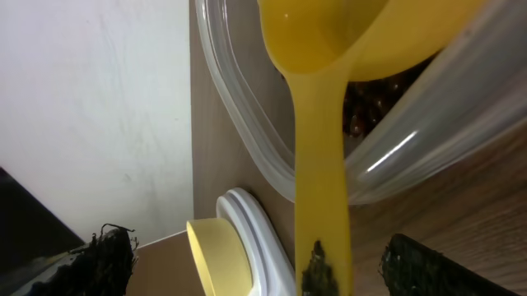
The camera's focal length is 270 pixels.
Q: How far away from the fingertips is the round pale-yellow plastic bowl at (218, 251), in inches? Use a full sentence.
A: Measured from the fingertips, the round pale-yellow plastic bowl at (218, 251) is 8.3 in away.
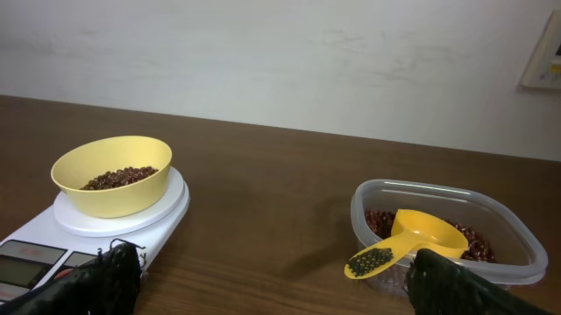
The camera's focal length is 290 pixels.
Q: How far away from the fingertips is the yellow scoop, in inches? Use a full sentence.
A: Measured from the fingertips, the yellow scoop is 8.6 in away.
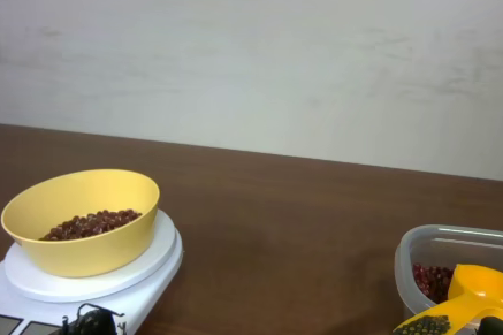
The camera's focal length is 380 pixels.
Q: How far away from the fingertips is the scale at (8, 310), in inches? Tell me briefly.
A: Measured from the fingertips, the scale is 11.9 in away.
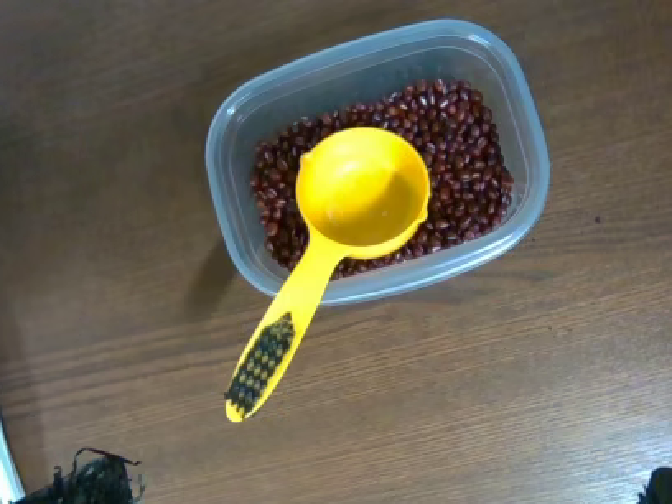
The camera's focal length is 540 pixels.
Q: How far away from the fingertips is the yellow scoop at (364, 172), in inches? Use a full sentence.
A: Measured from the fingertips, the yellow scoop at (364, 172) is 8.0 in away.
